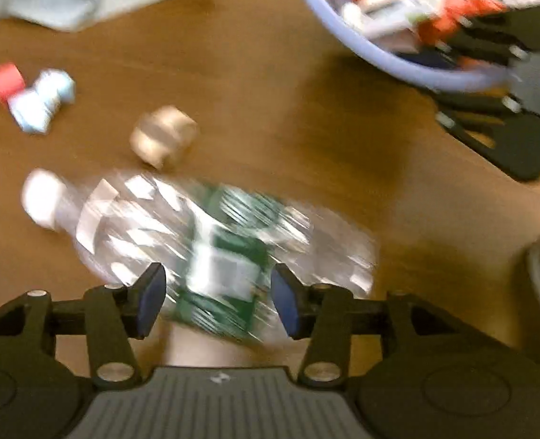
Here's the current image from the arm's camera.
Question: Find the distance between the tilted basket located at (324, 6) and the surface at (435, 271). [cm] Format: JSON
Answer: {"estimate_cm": 20.5}

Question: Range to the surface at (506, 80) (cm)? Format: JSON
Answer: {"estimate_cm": 19.0}

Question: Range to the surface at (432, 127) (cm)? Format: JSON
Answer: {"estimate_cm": 34.0}

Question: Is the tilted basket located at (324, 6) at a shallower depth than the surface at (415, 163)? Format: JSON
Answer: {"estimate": true}

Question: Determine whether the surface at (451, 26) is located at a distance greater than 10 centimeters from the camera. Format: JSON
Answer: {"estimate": true}

